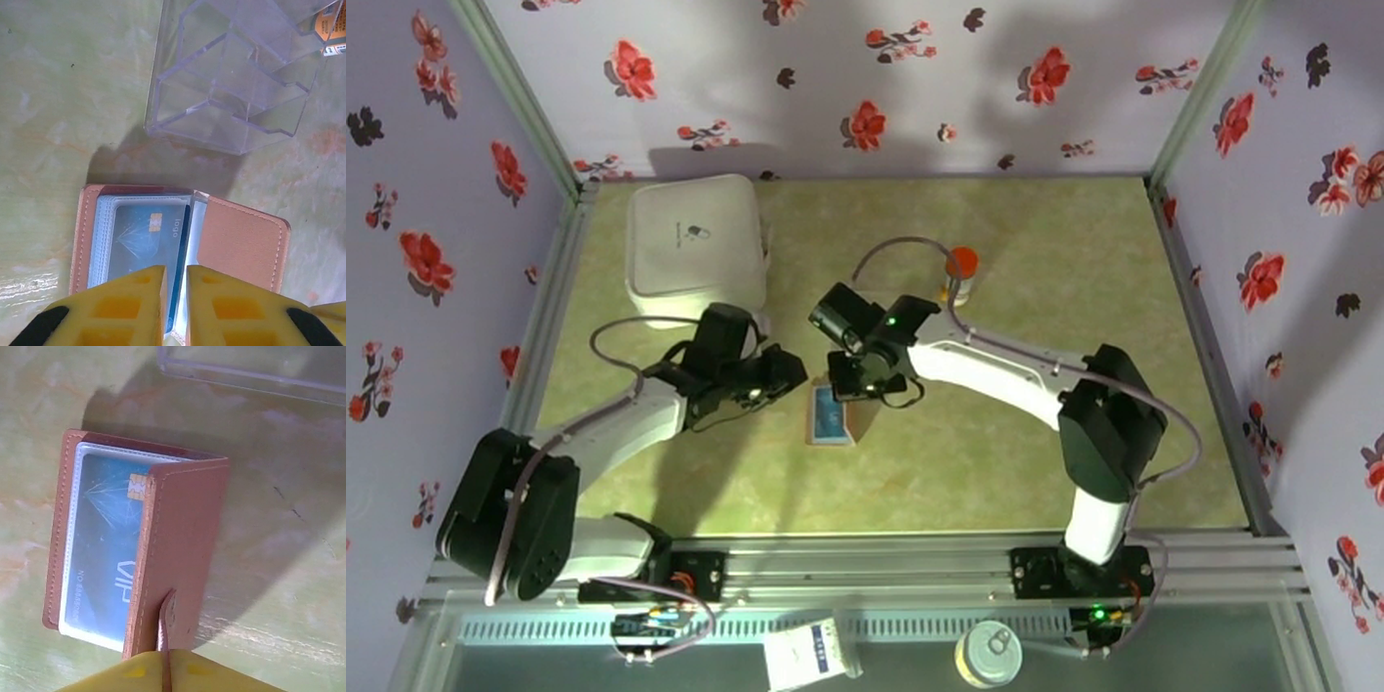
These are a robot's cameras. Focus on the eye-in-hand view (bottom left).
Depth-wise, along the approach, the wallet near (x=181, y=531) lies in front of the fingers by 0.040 m.
